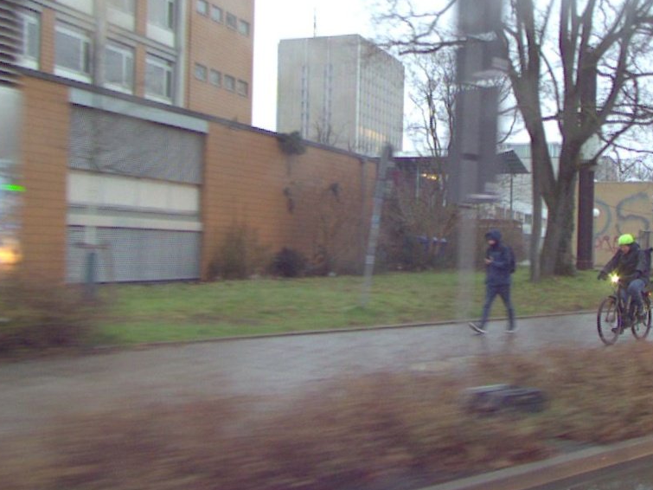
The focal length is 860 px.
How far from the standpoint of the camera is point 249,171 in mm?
28202

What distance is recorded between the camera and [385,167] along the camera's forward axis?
1505 centimetres

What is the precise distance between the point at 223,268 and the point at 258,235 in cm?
281

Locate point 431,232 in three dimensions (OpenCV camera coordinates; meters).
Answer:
(4.38, -0.49, 35.95)

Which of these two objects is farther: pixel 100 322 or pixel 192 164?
pixel 192 164

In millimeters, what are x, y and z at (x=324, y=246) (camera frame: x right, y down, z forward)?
(-45, 55, 30211)

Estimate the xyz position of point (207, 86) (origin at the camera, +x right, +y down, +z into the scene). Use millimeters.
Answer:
(-6866, -8760, 49559)

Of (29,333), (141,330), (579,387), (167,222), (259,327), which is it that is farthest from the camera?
(167,222)

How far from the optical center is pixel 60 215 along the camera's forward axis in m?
20.7

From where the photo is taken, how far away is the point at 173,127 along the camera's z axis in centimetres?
2482

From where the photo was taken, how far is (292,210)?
101ft

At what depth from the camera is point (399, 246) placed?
3549 centimetres

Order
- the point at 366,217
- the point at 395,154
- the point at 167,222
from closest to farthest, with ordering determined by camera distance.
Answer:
the point at 395,154, the point at 167,222, the point at 366,217

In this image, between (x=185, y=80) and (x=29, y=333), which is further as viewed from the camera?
(x=185, y=80)

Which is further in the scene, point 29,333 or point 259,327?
point 259,327

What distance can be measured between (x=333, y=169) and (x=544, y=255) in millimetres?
11498

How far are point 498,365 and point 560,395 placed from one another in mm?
604

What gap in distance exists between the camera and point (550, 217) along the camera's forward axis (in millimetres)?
24297

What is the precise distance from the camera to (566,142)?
2145 cm

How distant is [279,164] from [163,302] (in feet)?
49.5

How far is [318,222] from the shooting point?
30.8m

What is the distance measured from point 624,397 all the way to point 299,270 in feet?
72.6

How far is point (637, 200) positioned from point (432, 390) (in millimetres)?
55075
